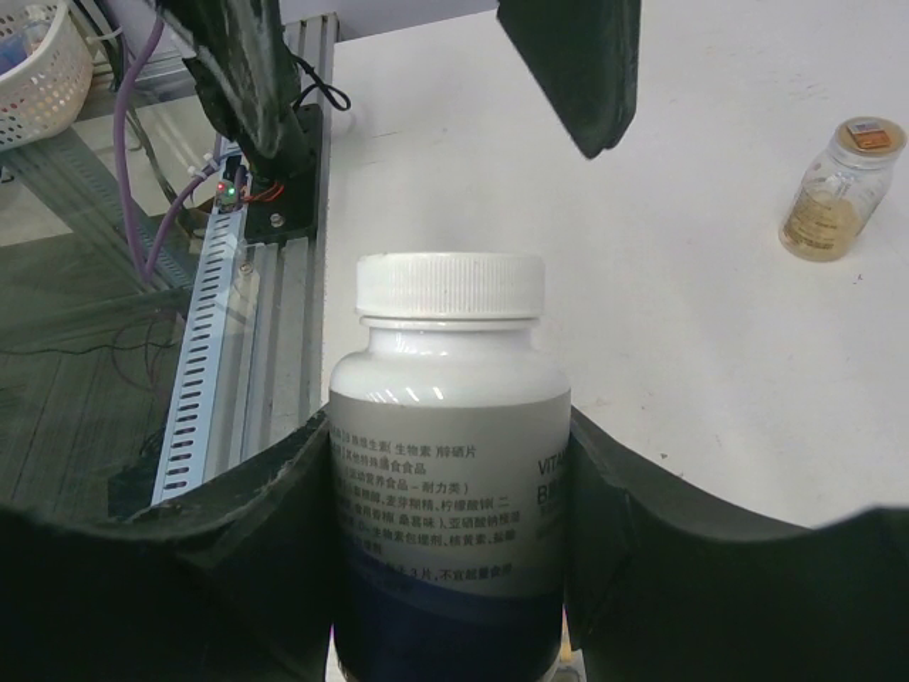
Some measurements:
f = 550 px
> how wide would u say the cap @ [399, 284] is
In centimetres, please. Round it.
approx. 1 centimetre
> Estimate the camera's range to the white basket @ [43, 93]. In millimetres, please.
approx. 642 millimetres
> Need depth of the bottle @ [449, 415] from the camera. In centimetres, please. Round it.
approx. 9 centimetres
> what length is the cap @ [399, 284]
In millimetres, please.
approx. 35 millimetres
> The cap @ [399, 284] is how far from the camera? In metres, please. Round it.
approx. 0.10 metres
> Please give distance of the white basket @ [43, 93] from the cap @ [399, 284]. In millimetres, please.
approx. 775 millimetres
